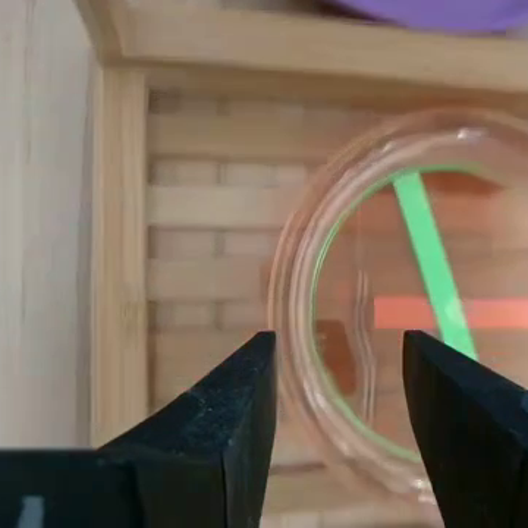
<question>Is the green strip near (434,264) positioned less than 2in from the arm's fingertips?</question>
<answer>no</answer>
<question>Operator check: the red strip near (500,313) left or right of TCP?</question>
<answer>right</answer>
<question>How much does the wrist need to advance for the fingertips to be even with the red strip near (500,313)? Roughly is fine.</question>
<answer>8cm</answer>
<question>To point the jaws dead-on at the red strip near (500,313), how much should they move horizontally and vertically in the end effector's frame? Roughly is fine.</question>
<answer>right 7cm, down 3cm</answer>
